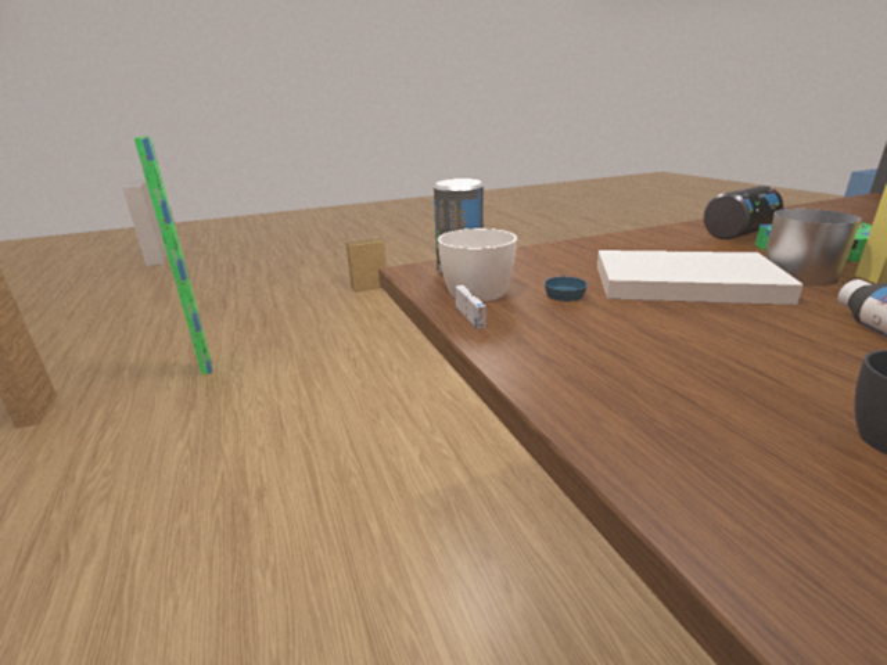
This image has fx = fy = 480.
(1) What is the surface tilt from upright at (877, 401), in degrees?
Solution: about 5°
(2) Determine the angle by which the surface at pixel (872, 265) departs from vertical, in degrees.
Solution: about 0°
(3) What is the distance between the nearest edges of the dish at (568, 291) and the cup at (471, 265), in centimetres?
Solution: about 4.1 cm
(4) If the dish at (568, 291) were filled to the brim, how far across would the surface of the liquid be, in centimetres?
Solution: about 4.8 cm
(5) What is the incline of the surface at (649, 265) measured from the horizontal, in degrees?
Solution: about 0°
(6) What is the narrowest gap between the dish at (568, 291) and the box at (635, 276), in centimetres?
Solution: about 2.3 cm
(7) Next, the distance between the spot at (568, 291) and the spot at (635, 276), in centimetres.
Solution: about 8.3 cm
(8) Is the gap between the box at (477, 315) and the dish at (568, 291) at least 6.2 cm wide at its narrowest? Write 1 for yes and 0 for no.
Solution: 1
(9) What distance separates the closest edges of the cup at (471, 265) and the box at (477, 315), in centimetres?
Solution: about 0.9 cm
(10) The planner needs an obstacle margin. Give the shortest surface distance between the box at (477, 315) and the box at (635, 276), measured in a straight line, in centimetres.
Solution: about 16.5 cm
